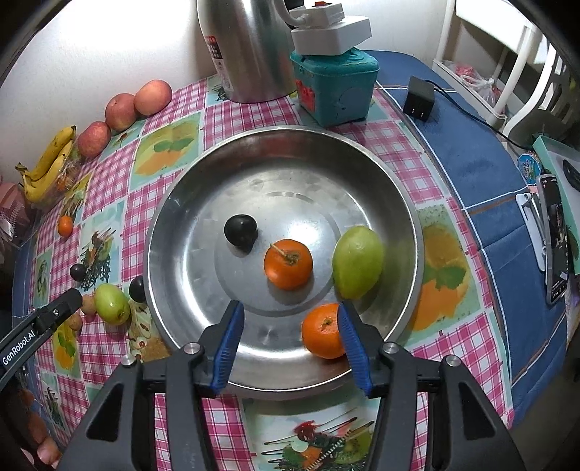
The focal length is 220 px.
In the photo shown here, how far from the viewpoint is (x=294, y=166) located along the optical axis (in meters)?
0.211

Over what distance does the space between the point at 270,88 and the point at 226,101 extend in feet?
0.255

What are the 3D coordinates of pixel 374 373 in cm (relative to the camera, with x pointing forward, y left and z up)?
(6.2, -2.8, -4.1)

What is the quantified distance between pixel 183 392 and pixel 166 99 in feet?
1.433

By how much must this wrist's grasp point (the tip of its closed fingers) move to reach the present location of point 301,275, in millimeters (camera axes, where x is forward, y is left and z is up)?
(32, -8, 17)

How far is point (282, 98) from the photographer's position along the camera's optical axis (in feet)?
0.865

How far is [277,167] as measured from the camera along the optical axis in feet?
0.703

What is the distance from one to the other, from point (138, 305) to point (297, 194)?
204 millimetres

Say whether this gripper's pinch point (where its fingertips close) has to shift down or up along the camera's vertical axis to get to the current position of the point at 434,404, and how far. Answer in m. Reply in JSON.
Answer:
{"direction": "down", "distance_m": 0.017}

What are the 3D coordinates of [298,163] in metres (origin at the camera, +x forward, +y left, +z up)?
(0.210, -0.009, 0.086)

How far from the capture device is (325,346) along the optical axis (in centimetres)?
13.4

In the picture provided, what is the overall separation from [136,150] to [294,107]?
0.253m

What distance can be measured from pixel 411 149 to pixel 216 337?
0.265m

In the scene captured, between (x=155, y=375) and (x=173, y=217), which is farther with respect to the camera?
(x=173, y=217)

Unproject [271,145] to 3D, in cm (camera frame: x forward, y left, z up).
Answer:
(20.4, 1.7, 10.4)

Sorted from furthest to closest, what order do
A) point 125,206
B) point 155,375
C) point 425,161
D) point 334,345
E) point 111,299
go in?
point 125,206 → point 425,161 → point 111,299 → point 334,345 → point 155,375

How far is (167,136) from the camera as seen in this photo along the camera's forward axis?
26.4 cm

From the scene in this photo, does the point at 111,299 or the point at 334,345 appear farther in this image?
the point at 111,299

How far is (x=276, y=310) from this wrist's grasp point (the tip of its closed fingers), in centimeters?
5.1

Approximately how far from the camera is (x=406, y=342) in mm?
155

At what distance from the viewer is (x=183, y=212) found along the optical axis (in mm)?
200

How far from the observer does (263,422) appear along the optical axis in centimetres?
14.3

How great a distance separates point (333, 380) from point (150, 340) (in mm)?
177

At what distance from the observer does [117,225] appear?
228mm

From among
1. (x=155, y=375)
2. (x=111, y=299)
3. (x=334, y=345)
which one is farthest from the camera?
(x=111, y=299)

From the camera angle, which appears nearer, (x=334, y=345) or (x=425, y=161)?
(x=334, y=345)

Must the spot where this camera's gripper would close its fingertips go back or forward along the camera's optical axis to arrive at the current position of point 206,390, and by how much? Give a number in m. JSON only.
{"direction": "back", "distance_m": 0.068}
